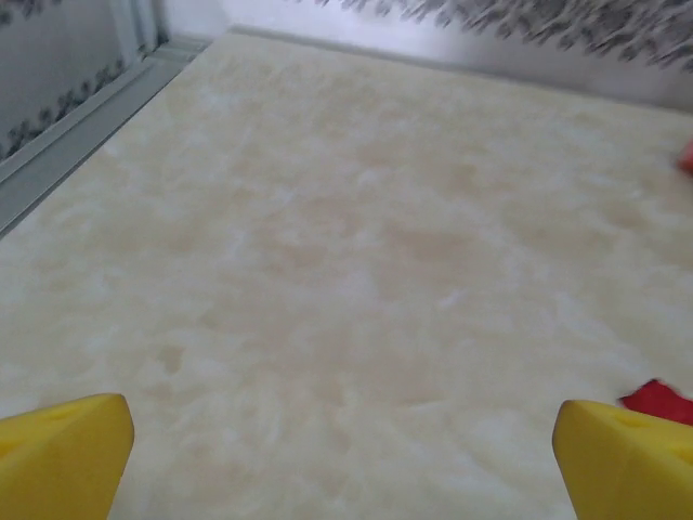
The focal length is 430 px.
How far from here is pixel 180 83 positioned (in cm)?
34.8

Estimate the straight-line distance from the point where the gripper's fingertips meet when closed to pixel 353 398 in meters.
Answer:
0.084

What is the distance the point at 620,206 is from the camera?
29.5 cm

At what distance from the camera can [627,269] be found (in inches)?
9.84

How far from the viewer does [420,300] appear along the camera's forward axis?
21.6 centimetres

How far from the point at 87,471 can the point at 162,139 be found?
0.841ft

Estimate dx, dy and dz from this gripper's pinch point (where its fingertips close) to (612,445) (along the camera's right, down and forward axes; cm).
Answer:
(4.8, -0.2, -1.8)

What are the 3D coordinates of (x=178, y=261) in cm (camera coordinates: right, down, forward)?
(-8.2, -0.1, 21.6)

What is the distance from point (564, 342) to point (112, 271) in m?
0.224

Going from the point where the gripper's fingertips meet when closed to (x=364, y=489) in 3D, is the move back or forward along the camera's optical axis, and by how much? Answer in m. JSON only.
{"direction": "forward", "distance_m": 0.057}

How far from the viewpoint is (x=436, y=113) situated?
0.362 metres

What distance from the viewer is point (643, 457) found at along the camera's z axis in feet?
0.223

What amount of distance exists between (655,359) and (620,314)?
2.7 cm

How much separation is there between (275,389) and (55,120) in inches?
13.32

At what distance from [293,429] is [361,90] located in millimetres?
307

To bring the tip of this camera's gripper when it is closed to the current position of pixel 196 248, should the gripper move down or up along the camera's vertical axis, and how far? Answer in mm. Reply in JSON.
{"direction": "up", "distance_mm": 42}

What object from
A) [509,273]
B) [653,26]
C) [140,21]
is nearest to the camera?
[509,273]

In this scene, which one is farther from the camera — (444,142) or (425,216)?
(444,142)

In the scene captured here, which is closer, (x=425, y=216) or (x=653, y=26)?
(x=425, y=216)

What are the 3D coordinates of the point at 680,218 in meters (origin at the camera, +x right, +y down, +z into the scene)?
(0.238, -0.032, 0.294)

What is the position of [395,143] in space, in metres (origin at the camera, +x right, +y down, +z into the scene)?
(0.042, -0.090, 0.320)

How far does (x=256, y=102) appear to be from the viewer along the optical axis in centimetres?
34.0

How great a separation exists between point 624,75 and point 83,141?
0.493m

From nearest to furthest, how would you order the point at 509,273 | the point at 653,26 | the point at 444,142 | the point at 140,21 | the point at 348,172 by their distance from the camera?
the point at 509,273
the point at 348,172
the point at 444,142
the point at 653,26
the point at 140,21

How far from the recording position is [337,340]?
0.193m

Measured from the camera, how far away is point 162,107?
31.8cm

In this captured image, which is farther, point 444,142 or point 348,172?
point 444,142
